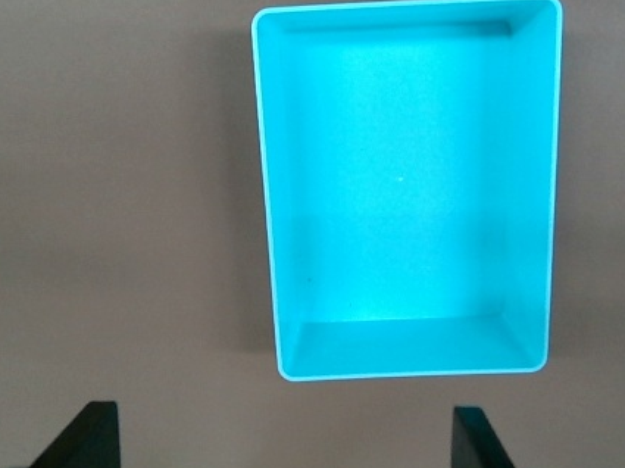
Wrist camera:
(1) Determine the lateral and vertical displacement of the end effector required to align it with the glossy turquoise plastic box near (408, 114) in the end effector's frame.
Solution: Move the gripper 9.2 cm right and 10.5 cm up.
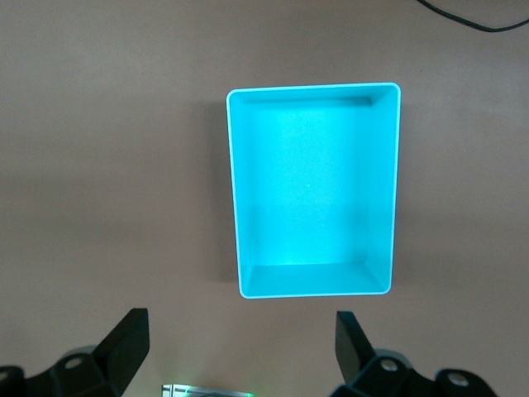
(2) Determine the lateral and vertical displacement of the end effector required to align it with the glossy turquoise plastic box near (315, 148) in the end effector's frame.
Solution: Move the gripper 10.0 cm right and 10.2 cm up.
